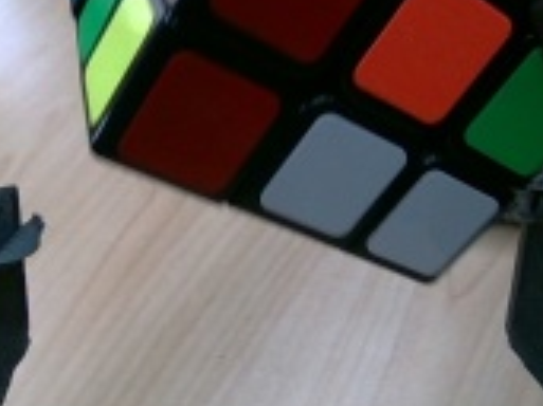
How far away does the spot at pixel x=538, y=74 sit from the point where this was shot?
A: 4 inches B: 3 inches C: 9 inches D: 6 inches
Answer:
A
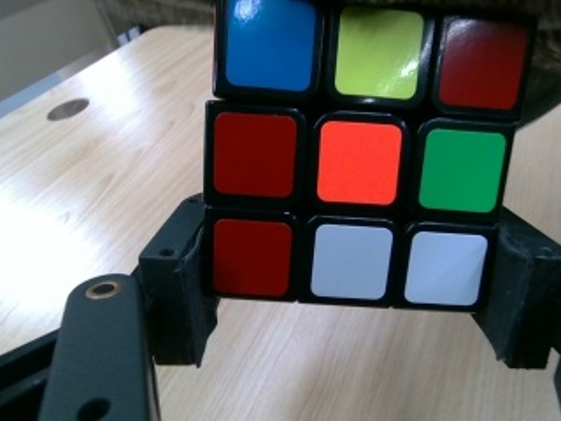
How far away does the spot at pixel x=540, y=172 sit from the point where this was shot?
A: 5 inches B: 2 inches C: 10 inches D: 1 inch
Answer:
C
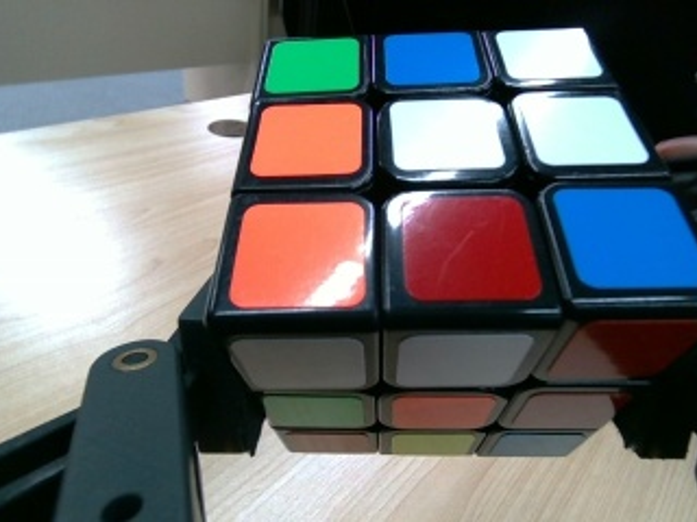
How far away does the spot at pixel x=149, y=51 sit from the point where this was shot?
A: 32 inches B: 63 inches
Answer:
B
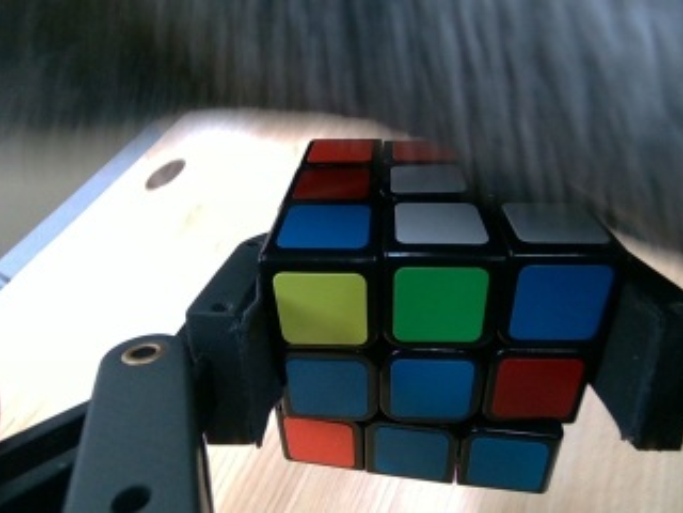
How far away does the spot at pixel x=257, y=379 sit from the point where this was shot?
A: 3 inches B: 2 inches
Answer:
A
